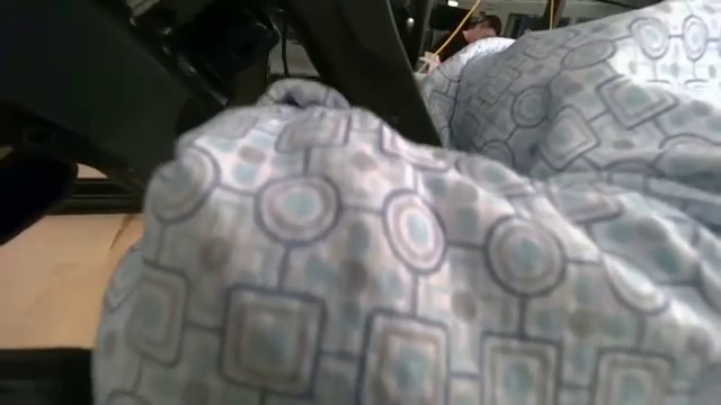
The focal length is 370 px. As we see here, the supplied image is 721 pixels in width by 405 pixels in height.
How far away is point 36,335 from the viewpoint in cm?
34.8

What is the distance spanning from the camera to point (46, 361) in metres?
0.036

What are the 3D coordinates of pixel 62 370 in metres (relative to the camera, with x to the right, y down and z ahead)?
(-0.031, 0.017, 0.037)

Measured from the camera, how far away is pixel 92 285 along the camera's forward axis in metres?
0.420

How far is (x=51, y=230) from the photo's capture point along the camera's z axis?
0.503 metres

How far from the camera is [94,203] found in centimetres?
56.4

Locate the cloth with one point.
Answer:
(428, 258)

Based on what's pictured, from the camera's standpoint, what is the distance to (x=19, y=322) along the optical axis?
360 millimetres

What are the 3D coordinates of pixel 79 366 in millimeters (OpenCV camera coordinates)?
(-31, 18, 39)

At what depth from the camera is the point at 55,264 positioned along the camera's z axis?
17.26 inches

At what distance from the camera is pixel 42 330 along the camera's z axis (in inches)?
13.95
